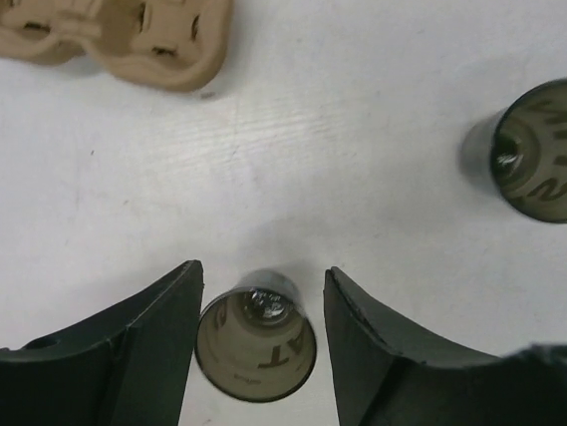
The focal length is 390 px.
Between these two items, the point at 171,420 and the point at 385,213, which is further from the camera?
the point at 385,213

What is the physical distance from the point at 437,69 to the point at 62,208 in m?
0.36

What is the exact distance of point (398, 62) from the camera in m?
0.33

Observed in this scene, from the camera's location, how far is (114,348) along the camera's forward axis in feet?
0.24

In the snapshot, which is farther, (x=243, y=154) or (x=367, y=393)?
(x=243, y=154)

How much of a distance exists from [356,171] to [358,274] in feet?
0.31

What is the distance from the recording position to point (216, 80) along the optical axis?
0.34 metres

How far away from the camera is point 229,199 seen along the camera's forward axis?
1.168 ft

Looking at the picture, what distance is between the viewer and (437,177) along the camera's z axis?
341 mm

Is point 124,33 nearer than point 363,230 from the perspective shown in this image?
Yes

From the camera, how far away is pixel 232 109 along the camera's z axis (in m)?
0.34

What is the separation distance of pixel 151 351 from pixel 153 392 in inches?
0.42

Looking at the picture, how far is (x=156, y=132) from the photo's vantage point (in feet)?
1.16

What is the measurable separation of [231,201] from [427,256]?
183 millimetres

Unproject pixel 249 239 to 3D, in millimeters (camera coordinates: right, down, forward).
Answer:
(-31, 25, 360)

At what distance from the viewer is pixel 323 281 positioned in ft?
1.18

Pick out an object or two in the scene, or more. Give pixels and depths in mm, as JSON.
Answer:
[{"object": "tray", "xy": [108, 28], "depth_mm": 291}]

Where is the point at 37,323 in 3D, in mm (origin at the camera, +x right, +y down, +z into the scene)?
(-250, 112, 385)
